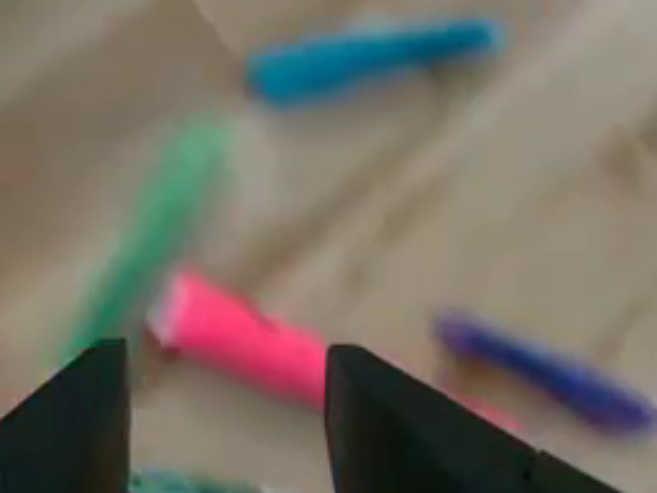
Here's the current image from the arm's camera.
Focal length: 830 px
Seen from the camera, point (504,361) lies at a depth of 272 mm.
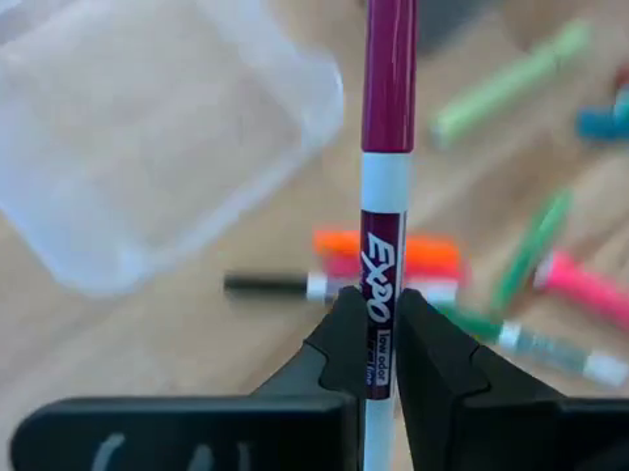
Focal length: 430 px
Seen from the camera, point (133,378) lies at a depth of 246 mm.
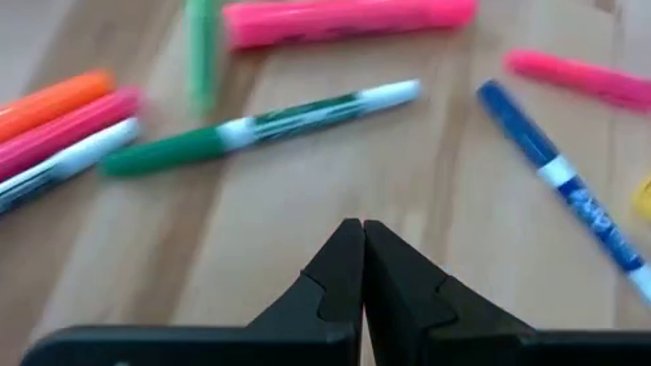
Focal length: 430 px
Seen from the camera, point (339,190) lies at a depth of 183 mm.
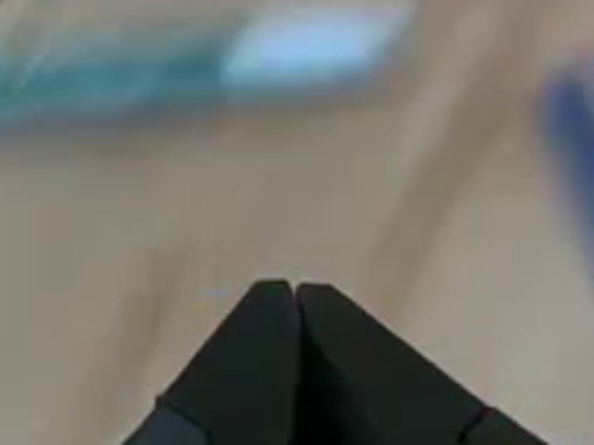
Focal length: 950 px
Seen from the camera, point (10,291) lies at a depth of 180 mm.
